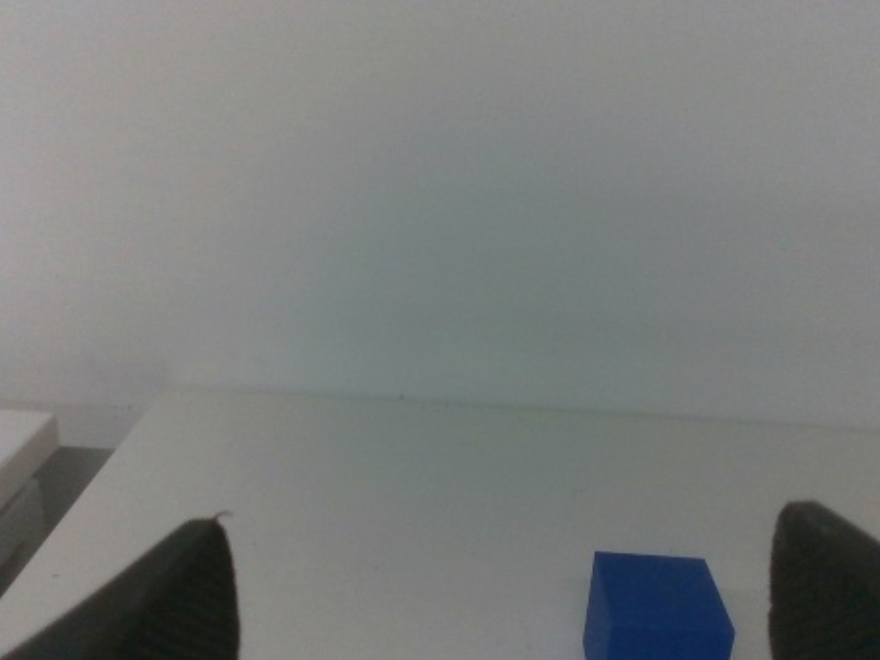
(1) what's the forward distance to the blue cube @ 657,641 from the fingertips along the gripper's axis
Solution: 18.6 cm
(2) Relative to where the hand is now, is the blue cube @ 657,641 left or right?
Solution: right
